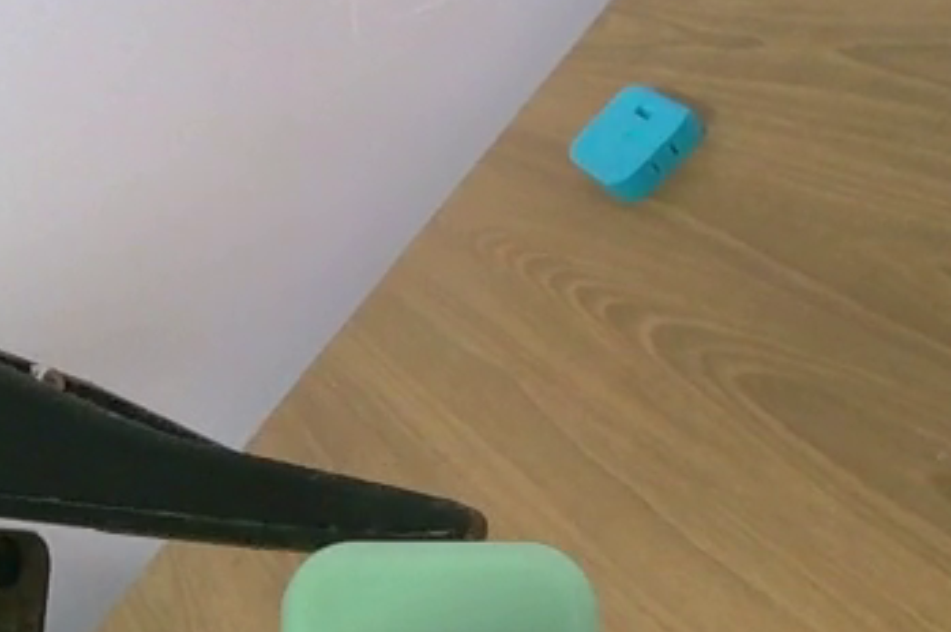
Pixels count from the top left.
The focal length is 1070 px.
**Suppose a fan blew on the blue block located at (638,137) from the side that faces the centre of the picture. Which way would it get pushed, left or right?**
right

**Which side should I shove the blue block located at (638,137) from, right or left, so it slides out of the frame across the closer side edge?**
left

